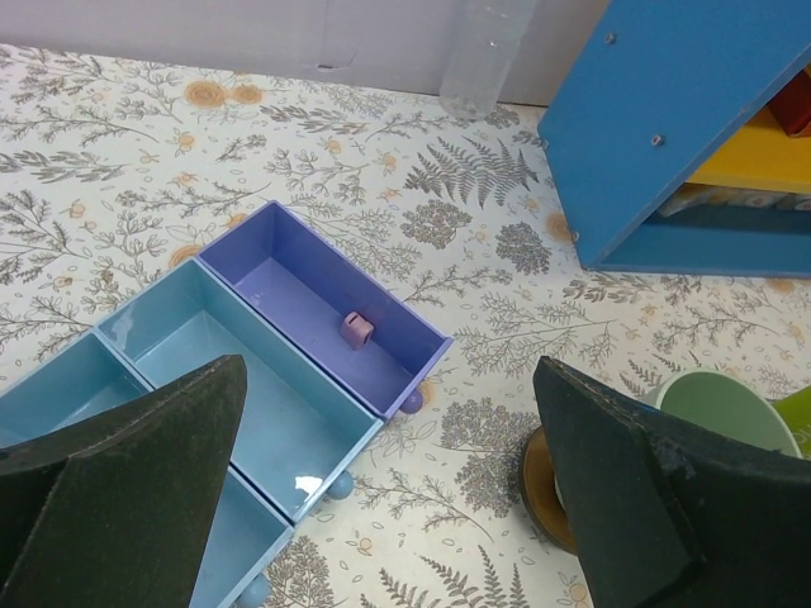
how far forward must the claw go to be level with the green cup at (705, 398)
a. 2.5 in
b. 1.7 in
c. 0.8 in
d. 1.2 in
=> a
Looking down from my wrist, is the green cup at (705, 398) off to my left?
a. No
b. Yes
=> a
